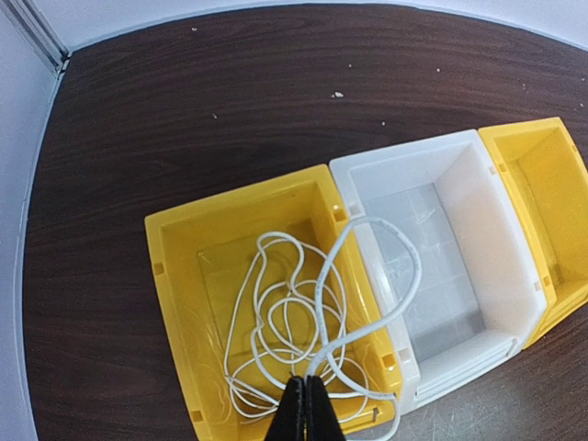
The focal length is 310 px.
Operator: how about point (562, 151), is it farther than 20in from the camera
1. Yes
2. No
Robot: 2. No
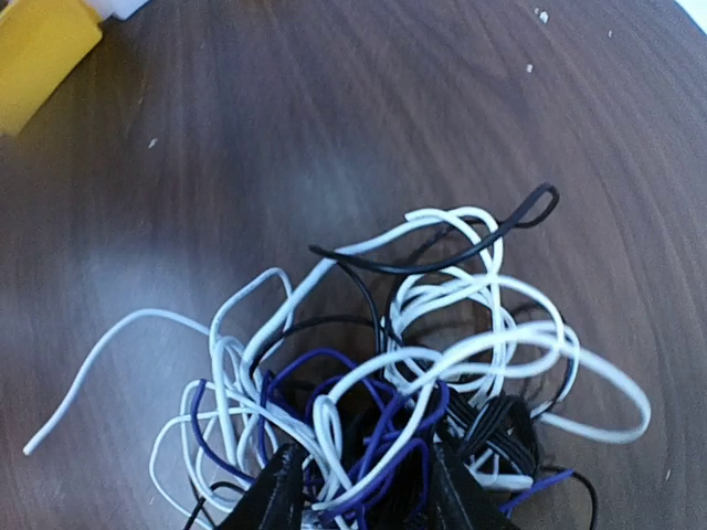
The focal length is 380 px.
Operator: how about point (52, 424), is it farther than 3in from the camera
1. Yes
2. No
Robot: 1. Yes
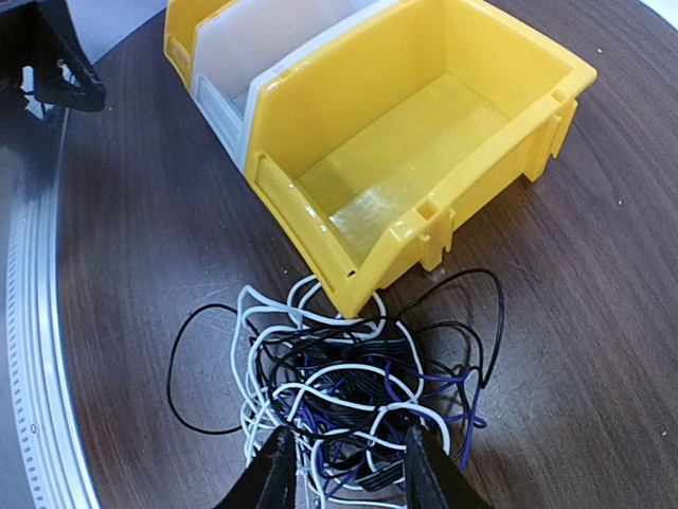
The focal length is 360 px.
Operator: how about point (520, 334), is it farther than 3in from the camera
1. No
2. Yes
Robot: 2. Yes
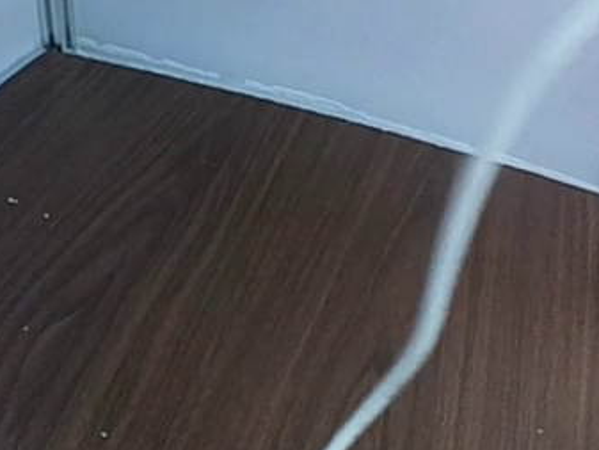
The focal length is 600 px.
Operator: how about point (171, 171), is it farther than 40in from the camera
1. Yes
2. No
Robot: 2. No
